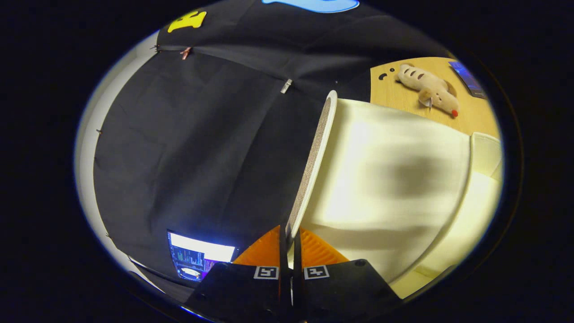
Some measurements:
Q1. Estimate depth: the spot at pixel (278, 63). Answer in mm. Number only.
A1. 606

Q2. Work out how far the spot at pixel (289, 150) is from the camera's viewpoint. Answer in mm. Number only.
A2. 745

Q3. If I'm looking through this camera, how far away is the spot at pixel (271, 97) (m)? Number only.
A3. 0.692

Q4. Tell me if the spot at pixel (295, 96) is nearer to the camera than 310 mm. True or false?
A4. false

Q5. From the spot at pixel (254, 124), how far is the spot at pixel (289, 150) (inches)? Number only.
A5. 9.1

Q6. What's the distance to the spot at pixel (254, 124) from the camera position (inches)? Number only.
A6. 26.7

